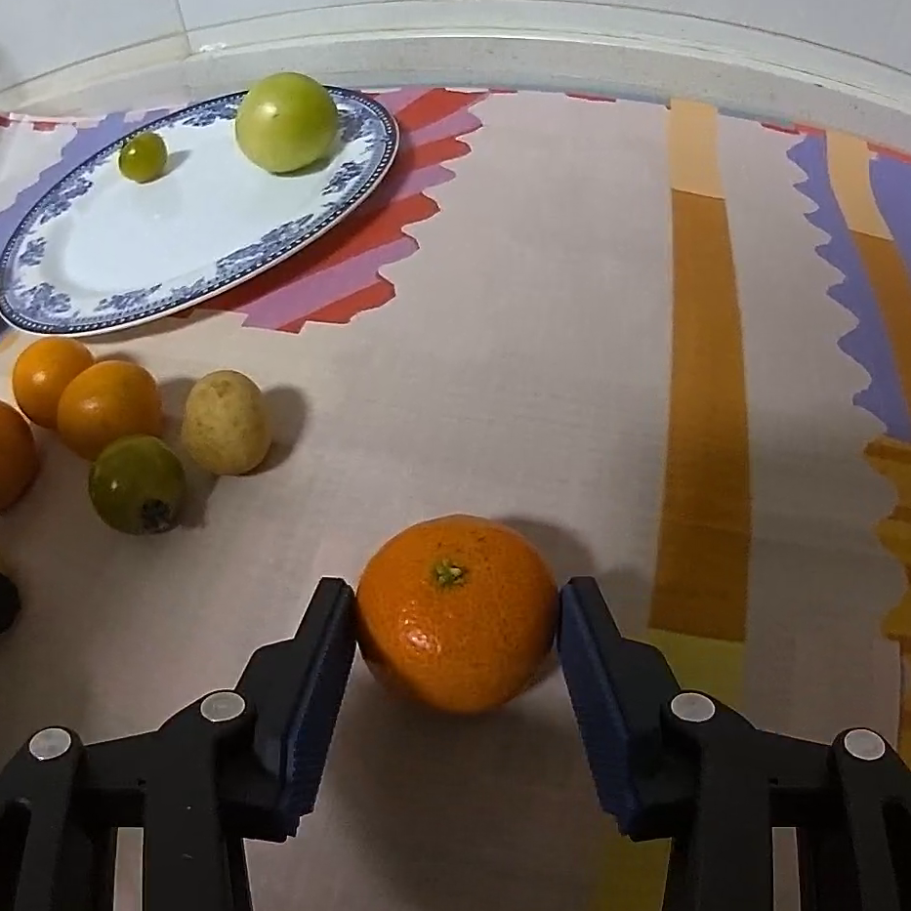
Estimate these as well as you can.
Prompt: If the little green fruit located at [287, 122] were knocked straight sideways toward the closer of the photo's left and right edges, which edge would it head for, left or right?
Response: left

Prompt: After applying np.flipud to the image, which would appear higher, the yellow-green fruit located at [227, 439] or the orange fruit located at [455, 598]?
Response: the orange fruit

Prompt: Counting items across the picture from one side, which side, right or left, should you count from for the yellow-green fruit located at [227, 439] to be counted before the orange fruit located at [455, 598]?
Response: left

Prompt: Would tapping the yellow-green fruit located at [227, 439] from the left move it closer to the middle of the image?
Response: yes

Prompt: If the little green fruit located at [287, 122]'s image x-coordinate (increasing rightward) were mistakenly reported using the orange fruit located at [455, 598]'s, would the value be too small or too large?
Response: too large

